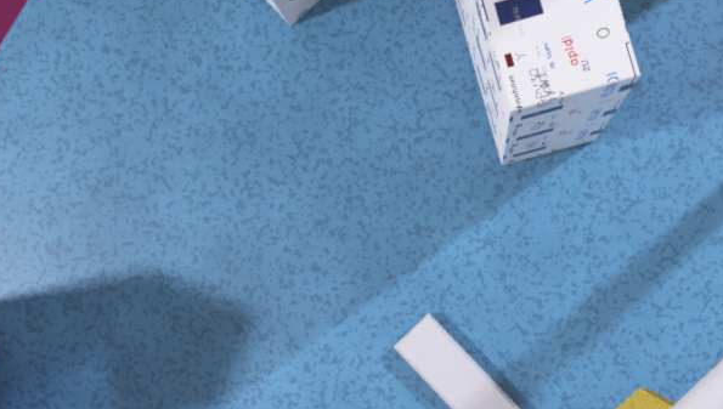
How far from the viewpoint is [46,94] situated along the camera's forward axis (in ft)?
2.451

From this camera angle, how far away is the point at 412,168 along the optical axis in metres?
0.718

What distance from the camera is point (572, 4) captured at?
51.4cm

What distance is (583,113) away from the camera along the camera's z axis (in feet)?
1.903

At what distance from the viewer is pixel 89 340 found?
730 mm

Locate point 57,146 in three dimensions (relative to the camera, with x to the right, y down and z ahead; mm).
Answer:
(-201, -39, 743)

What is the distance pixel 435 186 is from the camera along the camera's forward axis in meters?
0.715

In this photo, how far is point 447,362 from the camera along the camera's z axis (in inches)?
27.28

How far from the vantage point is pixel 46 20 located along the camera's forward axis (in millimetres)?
752

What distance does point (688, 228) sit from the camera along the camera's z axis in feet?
2.287
